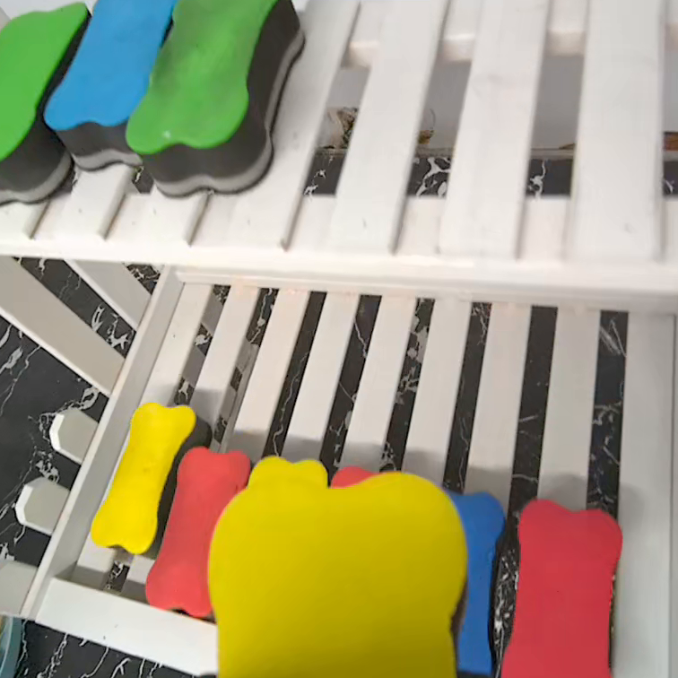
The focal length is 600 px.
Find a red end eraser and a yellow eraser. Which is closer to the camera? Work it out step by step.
Red end eraser: pixel (554, 675), depth ≈ 21.5 cm
Yellow eraser: pixel (339, 570), depth ≈ 9.2 cm
Depths: 9.2 < 21.5
Closer: yellow eraser
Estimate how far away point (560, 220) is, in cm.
14.8
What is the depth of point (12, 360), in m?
0.573
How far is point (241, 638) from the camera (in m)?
0.089
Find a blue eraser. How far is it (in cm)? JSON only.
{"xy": [94, 99], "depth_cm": 18.7}
